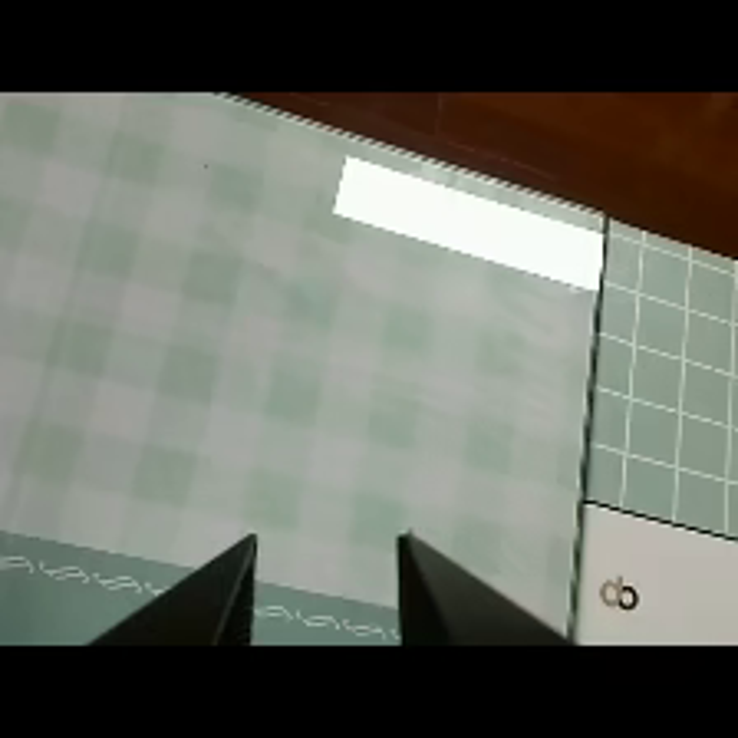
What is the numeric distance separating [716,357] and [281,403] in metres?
0.398

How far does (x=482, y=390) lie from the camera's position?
60.8 cm

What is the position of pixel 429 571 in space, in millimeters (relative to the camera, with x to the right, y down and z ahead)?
(24, 36, 168)

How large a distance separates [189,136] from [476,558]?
397 millimetres

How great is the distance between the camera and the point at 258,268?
58.4 cm

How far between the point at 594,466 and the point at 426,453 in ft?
0.481

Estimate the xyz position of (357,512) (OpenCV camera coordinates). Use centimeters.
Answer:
(2.8, 7.6, 55.9)

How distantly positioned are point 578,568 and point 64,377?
0.414 m

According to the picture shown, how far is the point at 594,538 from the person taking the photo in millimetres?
602

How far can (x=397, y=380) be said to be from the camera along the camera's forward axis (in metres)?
0.592

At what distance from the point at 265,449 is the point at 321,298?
0.425 ft

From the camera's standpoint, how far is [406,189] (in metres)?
0.635

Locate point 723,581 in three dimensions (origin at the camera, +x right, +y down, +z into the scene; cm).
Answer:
(33.0, 14.0, 62.1)

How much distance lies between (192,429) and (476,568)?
0.776ft

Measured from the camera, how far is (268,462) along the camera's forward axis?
552 mm

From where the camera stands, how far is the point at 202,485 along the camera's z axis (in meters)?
0.537

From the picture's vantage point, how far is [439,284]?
0.621 m

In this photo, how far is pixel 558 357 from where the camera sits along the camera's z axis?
63.3 centimetres
